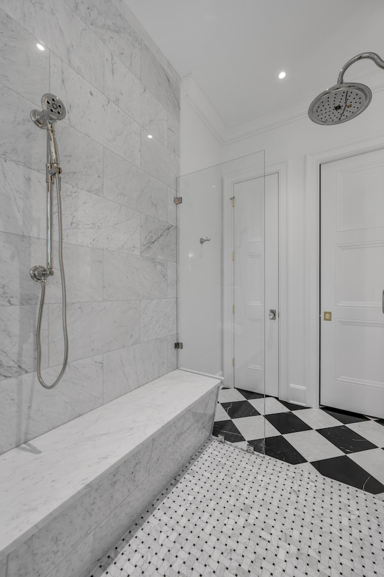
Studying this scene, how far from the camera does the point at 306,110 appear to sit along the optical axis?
243cm

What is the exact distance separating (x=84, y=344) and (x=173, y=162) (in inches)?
61.0

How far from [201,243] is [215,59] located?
144 centimetres

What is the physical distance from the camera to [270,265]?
8.22ft

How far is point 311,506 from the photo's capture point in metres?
1.32

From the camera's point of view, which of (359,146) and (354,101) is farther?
(359,146)

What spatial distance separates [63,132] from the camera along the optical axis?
4.09 feet

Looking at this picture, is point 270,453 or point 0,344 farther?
point 270,453

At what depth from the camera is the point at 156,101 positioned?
189 centimetres

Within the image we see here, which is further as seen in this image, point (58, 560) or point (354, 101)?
point (354, 101)

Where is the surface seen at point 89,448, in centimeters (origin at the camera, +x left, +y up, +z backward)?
(41, -65, -103)

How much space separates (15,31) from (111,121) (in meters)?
0.52

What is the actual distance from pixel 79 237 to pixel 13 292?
41 cm

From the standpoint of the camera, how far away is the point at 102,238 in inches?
56.5

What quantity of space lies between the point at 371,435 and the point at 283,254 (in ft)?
5.32

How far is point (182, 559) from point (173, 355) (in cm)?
114

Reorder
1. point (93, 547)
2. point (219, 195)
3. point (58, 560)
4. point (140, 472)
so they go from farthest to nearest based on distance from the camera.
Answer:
point (219, 195) > point (140, 472) > point (93, 547) > point (58, 560)

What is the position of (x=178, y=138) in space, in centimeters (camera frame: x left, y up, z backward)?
(11, 126, -215)

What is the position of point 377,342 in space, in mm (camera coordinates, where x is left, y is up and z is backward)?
(-1592, -467, -2199)

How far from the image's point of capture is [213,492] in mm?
1414

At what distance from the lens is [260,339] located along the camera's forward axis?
1826 mm

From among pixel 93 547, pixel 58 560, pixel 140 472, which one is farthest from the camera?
pixel 140 472

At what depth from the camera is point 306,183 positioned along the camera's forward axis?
7.86 feet
